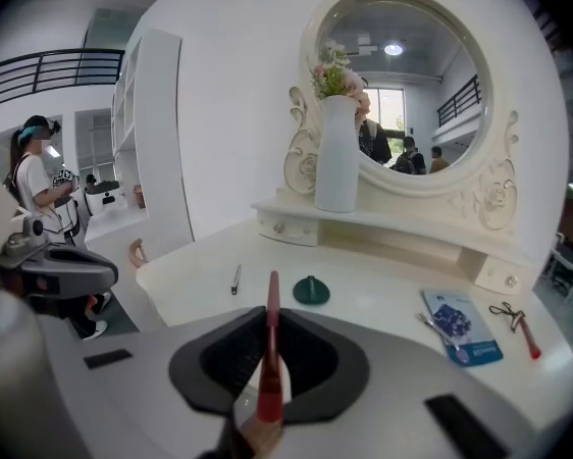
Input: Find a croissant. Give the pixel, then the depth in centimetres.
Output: Not in this picture
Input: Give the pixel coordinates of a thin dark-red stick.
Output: (270, 335)
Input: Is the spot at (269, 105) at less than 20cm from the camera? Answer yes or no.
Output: No
